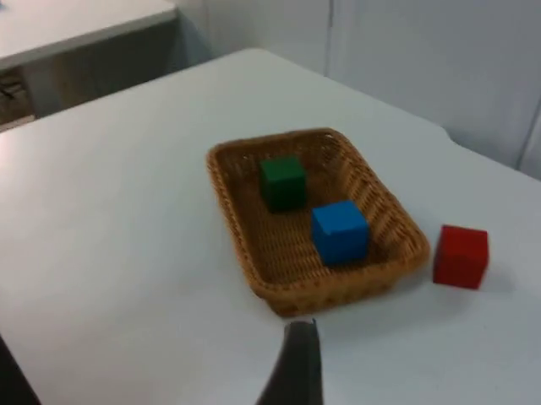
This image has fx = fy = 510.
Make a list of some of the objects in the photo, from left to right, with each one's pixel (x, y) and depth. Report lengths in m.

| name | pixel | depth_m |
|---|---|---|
| brown wicker basket | [277, 256] | 0.604 |
| green cube | [283, 188] | 0.643 |
| blue cube | [340, 230] | 0.557 |
| red cube | [461, 255] | 0.546 |

